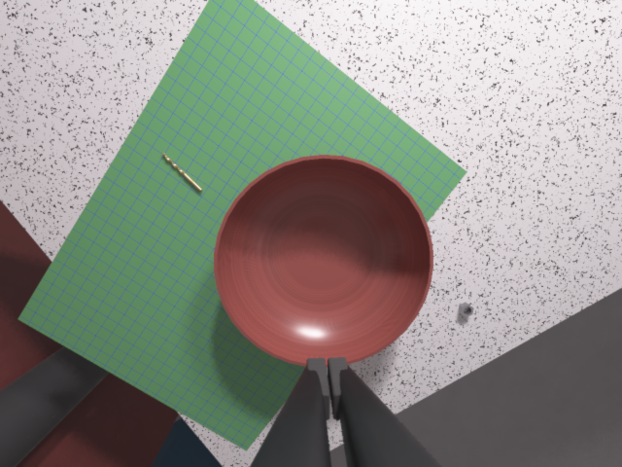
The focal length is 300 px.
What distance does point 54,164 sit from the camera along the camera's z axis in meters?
0.288

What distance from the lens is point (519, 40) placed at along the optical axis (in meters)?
0.279

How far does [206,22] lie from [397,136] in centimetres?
20.4

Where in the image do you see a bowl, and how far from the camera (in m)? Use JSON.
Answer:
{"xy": [323, 260], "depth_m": 0.307}

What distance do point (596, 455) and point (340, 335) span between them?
6.726 feet

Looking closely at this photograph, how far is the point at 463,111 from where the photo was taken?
0.947 feet

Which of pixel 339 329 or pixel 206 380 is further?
pixel 206 380

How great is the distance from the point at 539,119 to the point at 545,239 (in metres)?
0.123

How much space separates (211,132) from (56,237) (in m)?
0.191

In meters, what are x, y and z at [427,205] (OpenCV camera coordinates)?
(0.119, -0.028, 0.304)

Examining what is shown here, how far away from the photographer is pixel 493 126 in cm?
29.2

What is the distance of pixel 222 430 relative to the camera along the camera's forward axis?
34.5 centimetres

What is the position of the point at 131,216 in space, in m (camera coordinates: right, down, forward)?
(-0.180, -0.017, 0.299)

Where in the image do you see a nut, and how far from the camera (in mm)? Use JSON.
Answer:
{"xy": [467, 311], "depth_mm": 324}

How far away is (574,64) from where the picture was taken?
284 mm

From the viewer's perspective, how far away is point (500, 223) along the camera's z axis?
31.0 centimetres

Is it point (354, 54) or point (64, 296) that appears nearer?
point (354, 54)

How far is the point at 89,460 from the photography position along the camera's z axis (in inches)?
19.01
